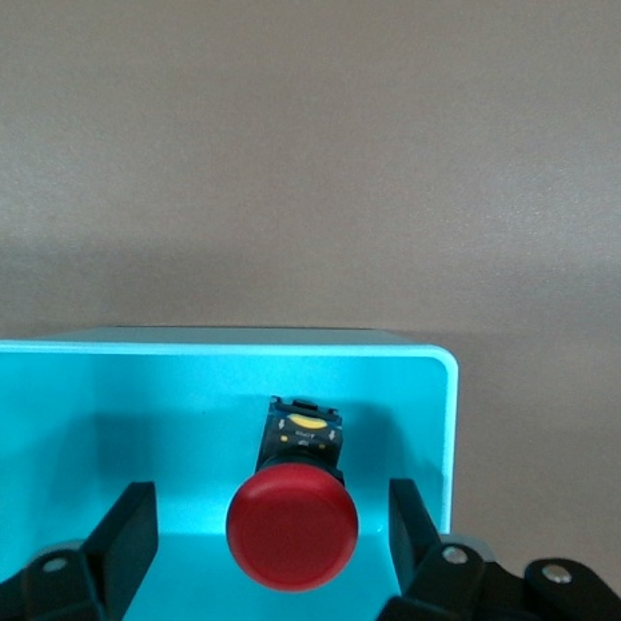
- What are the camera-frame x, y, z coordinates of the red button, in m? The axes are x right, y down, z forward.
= (-0.004, 0.061, 0.143)
